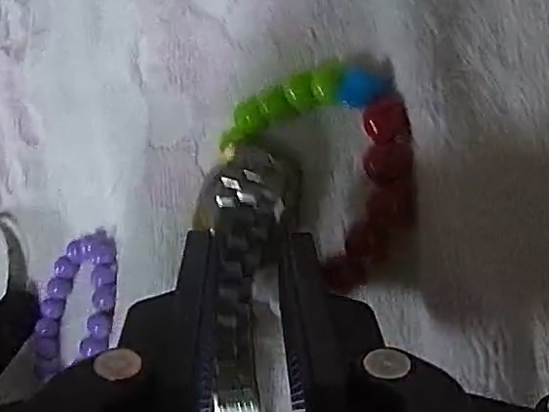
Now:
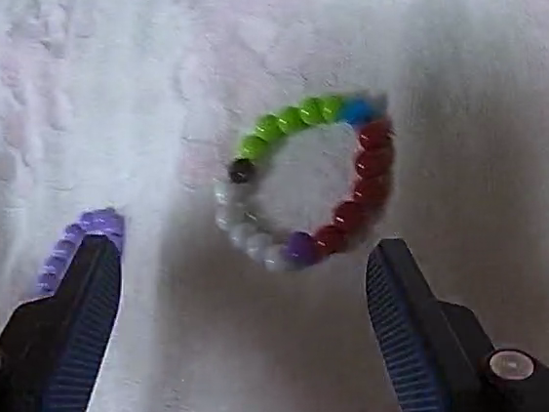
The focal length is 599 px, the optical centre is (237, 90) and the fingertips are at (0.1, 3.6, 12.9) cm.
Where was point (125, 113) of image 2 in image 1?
[93, 116]
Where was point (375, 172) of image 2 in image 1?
[394, 174]
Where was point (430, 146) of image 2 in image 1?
[458, 124]
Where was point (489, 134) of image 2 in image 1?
[538, 93]
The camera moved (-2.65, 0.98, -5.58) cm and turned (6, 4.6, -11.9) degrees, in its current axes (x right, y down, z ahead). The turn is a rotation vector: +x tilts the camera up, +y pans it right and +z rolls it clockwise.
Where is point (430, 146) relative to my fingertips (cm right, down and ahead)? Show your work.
In image 1: (458, 124)
Lens distortion: large, but it mostly cancels out here
With the camera's turn undone = (458, 124) rotated by (-6, -4.6, 11.9) degrees = (390, 225)
Shift in y = 225 − 146 = 79 px
Pixels from centre = 225 − 90 = 135 px
Depth = (focal length × move down − pixels from centre × move ahead) ÷ shift = (599 × 0.98 − 135 × (-5.58)) ÷ 79 = (587.02 − (-753.3)) ÷ 79 = 1340.32 ÷ 79 = 17.0 cm
Right of the camera ≈ 5.7 cm
Down from the camera ≈ 1.7 cm
Offset = (right, down, depth) − fingertips = (5.7, 1.7, 17.0) − (0.1, 3.6, 12.9) = (5.6, -1.9, 4.1) cm
Between the fingers? no
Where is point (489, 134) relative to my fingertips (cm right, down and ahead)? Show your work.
In image 1: (538, 93)
Lens distortion: large, but it mostly cancels out here
With the camera's turn undone = (538, 93) rotated by (-6, -4.6, 11.9) degrees = (470, 210)
Shift in y = 210 − 134 = 76 px
Pixels from centre = 210 − 90 = 120 px
Depth = (focal length × move down − pixels from centre × move ahead) ÷ shift = (599 × 0.98 − 120 × (-5.58)) ÷ 76 = (587.02 − (-669.6)) ÷ 76 = 1256.62 ÷ 76 = 16.5 cm
Right of the camera ≈ 7.4 cm
Down from the camera ≈ 1.3 cm
Offset = (right, down, depth) − fingertips = (7.4, 1.3, 16.5) − (0.1, 3.6, 12.9) = (7.3, -2.3, 3.6) cm
Between the fingers? no
